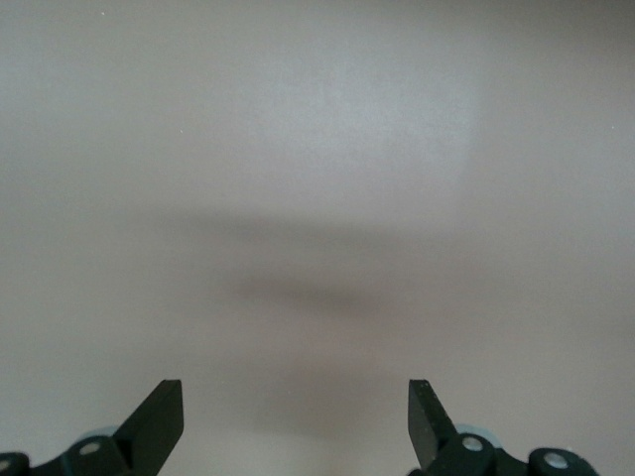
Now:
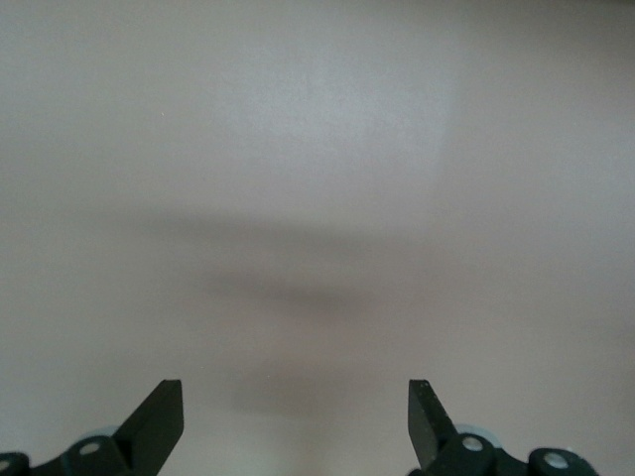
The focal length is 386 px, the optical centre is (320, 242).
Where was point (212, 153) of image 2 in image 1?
[231, 168]
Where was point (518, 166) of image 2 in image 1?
[549, 174]
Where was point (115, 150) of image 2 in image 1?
[137, 167]
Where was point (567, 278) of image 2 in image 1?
[604, 292]
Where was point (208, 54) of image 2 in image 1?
[226, 69]
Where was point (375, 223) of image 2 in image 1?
[396, 236]
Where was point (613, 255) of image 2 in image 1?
out of view
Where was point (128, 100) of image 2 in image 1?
[149, 118]
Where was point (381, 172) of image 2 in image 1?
[402, 183]
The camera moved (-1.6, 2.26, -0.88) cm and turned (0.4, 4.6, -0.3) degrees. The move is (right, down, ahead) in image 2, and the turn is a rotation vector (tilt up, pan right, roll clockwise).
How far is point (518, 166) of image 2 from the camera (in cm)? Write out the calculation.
Match in image 1: (549, 174)
Lens distortion: small
Without the rotation = (549, 174) rotated by (-0.4, -4.6, 0.3) degrees = (509, 181)
Disparity in y = 181 - 166 = 15 px
Pixels from centre = 181 - 242 = -61 px
Depth = (focal length * move down - pixels from centre * move ahead) / disparity = (386 * 2.26 - (-61) * (-0.88)) / 15 = (872.36 - 53.68) / 15 = 818.68 / 15 = 54.6 cm
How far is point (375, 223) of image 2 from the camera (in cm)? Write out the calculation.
Match in image 1: (396, 236)
Lens distortion: small
Without the rotation = (396, 236) rotated by (-0.4, -4.6, 0.3) degrees = (364, 239)
Disparity in y = 239 - 223 = 16 px
Pixels from centre = 239 - 242 = -3 px
Depth = (focal length * move down - pixels from centre * move ahead) / disparity = (386 * 2.26 - (-3) * (-0.88)) / 16 = (872.36 - 2.64) / 16 = 869.72 / 16 = 54.4 cm
